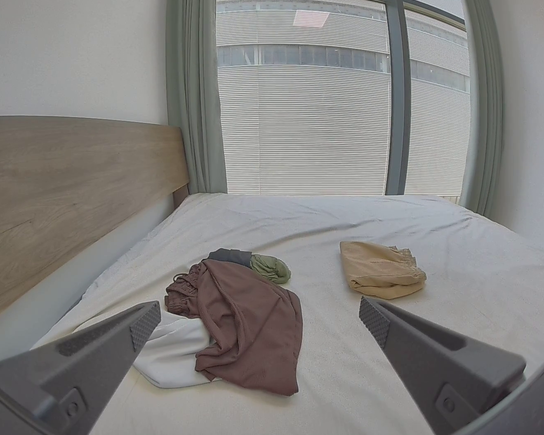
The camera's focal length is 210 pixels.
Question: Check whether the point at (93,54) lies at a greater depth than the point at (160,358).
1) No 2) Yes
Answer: 2

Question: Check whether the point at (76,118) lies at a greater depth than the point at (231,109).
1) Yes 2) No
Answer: 2

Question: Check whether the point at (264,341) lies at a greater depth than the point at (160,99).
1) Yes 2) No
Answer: 2

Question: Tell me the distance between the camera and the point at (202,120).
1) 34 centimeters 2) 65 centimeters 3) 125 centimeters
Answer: 3

